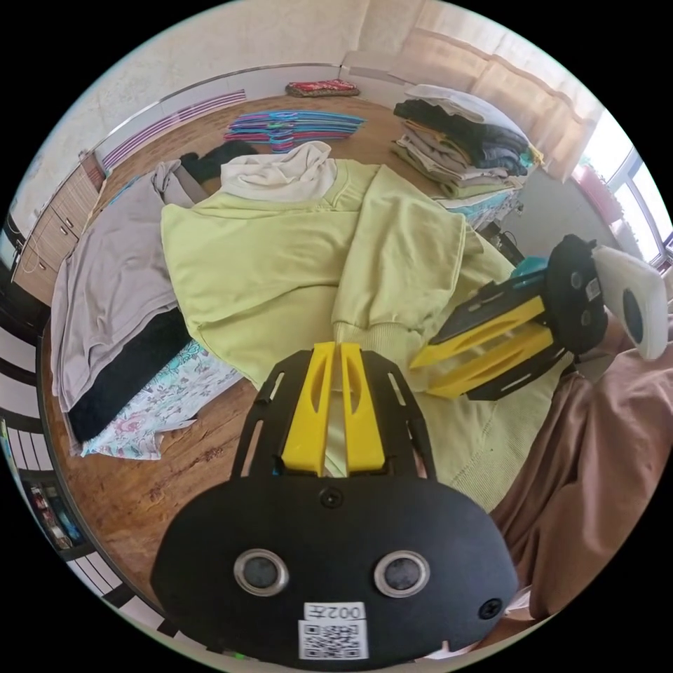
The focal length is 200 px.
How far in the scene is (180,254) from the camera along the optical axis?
0.755ft

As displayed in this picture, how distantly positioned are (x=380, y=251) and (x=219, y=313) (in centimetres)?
23.2

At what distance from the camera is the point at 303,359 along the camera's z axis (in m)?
0.10

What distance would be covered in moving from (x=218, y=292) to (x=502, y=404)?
0.41m

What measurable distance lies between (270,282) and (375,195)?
1.002 feet

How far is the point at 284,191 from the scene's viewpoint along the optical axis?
34.4 cm

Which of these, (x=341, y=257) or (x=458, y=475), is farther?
(x=341, y=257)

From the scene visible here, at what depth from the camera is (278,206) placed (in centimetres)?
34.2

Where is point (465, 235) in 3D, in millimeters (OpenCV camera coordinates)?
(200, -171, 254)

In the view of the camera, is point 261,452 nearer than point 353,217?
Yes

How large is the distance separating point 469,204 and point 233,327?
82.0 cm

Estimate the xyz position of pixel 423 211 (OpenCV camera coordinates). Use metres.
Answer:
(0.152, -0.239, 0.297)

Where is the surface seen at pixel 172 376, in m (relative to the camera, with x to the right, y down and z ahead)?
(-0.322, 0.064, 0.294)

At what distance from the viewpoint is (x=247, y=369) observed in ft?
0.74

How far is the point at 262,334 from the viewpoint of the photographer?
240 millimetres

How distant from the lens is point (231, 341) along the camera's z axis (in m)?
0.23

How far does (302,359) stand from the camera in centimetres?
10.5

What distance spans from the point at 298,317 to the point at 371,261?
124 millimetres

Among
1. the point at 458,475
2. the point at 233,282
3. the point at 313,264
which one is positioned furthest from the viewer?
the point at 313,264

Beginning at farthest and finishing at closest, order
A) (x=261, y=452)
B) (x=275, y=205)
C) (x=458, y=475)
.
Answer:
(x=275, y=205), (x=458, y=475), (x=261, y=452)

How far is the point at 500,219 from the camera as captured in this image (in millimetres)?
1060

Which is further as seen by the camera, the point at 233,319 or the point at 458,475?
the point at 233,319
